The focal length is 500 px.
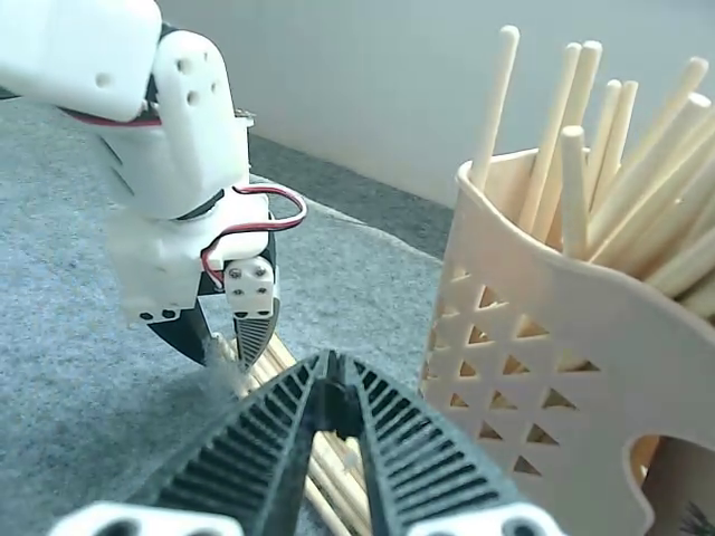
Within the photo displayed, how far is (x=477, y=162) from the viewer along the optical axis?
0.16 m

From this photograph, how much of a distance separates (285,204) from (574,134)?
0.38 metres

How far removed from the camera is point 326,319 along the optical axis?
335mm

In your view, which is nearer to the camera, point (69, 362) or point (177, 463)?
point (177, 463)

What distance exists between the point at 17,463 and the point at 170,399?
69 millimetres

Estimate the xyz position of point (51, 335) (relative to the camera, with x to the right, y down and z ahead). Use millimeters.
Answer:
(-181, 38, 289)

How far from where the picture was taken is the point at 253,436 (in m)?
0.09

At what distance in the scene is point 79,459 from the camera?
0.23m

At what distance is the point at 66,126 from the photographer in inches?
21.18

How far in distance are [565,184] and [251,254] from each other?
5.12 inches

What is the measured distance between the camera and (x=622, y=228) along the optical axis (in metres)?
0.13

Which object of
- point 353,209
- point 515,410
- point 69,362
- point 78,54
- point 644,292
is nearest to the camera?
point 644,292

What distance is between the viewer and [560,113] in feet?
0.56

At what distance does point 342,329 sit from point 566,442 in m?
0.20

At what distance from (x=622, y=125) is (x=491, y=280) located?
0.268ft

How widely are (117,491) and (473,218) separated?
0.629ft

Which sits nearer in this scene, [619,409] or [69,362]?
[619,409]

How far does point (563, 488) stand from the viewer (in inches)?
6.01

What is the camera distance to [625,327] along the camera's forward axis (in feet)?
0.39

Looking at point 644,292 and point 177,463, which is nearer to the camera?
point 177,463

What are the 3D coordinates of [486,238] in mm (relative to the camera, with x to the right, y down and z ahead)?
(35, -9, 149)

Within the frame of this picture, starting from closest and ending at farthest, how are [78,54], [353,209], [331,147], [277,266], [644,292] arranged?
1. [644,292]
2. [78,54]
3. [277,266]
4. [353,209]
5. [331,147]

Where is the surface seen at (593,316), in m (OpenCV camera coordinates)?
(0.056, 0.012, 0.127)
